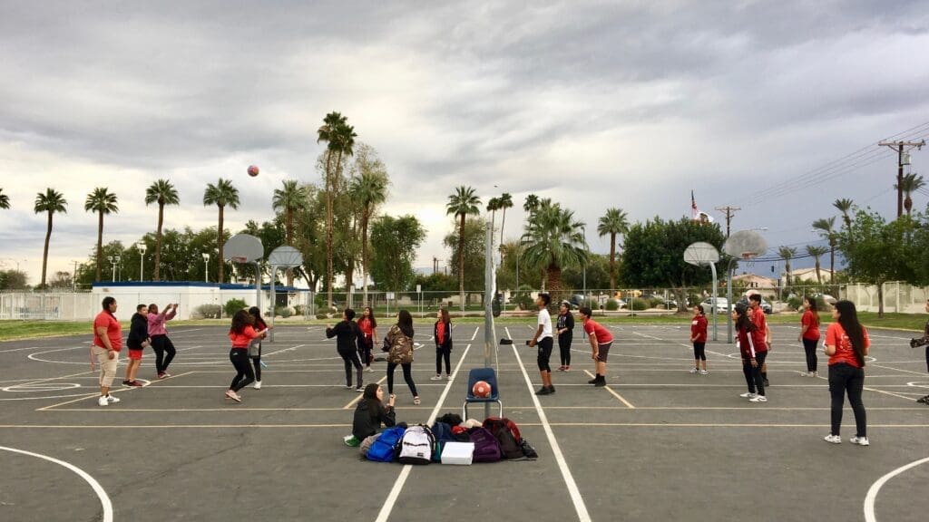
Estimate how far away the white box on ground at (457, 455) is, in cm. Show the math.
Edge pixels: (441, 453), (473, 453)
Physical span ≈ 38.7 cm
Span in the image = 473 - 441 = 32 px
Focal length ≈ 670 px
Depth = focal length · physical span / span in the image = 670 · 38.7 / 32 = 810.3 cm
